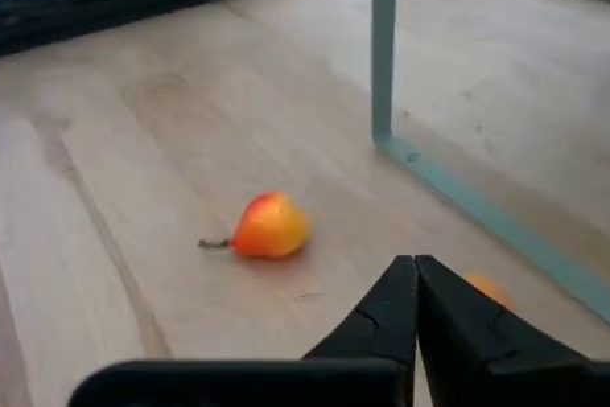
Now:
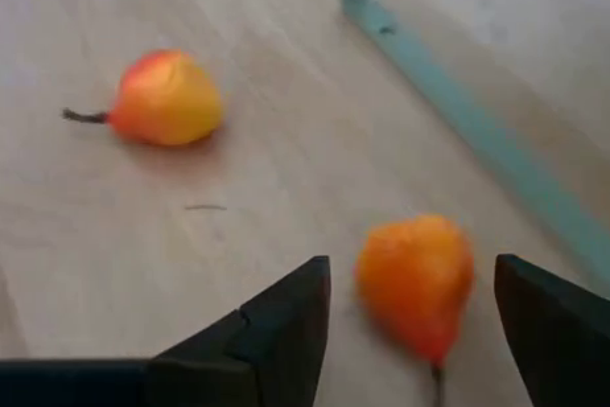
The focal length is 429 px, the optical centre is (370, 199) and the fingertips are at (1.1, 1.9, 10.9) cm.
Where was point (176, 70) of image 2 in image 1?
[284, 206]
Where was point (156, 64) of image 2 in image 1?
[268, 203]
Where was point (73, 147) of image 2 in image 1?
[207, 266]
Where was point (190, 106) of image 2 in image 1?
[293, 228]
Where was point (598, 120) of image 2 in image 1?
[587, 205]
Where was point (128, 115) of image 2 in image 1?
[248, 239]
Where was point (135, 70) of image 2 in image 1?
[252, 208]
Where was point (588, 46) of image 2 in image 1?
[564, 151]
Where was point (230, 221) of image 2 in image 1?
[328, 302]
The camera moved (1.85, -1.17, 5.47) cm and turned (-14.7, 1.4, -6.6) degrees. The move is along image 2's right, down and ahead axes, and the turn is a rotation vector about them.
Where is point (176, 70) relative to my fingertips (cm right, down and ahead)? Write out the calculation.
Same point in image 1: (284, 206)
Lens distortion: small
Without the rotation = (284, 206) rotated by (14.7, -1.4, 6.6) degrees = (276, 83)
Shift in x = 276 - 176 = 100 px
Pixels from centre = 276 - 370 = -94 px
Depth = (focal length * move right - pixels from centre * move ahead) / shift = (429 * 1.85 - (-94) * 5.47) / 100 = (793.65 - (-514.18)) / 100 = 1307.83 / 100 = 13.1 cm
Right of the camera = (x - centre x) * depth / focal length = (176 - 370) * 13.1 / 429 = -5.9 cm
Down from the camera = (y - centre y) * depth / focal length = (70 - 199) * 13.1 / 429 = -3.9 cm
Offset = (right, down, depth) - fingertips = (-5.9, -3.9, 13.1) - (1.1, 1.9, 10.9) = (-7.0, -5.8, 2.2) cm
Between the fingers? no
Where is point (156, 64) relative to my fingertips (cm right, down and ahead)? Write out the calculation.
Same point in image 1: (268, 203)
Lens distortion: small
Without the rotation = (268, 203) rotated by (14.7, -1.4, 6.6) degrees = (260, 78)
Shift in x = 260 - 156 = 104 px
Pixels from centre = 260 - 370 = -110 px
Depth = (focal length * move right - pixels from centre * move ahead) / shift = (429 * 1.85 - (-110) * 5.47) / 104 = (793.65 - (-601.7)) / 104 = 1395.35 / 104 = 13.4 cm
Right of the camera = (x - centre x) * depth / focal length = (156 - 370) * 13.4 / 429 = -6.7 cm
Down from the camera = (y - centre y) * depth / focal length = (64 - 199) * 13.4 / 429 = -4.2 cm
Offset = (right, down, depth) - fingertips = (-6.7, -4.2, 13.4) - (1.1, 1.9, 10.9) = (-7.8, -6.1, 2.5) cm
Between the fingers? no
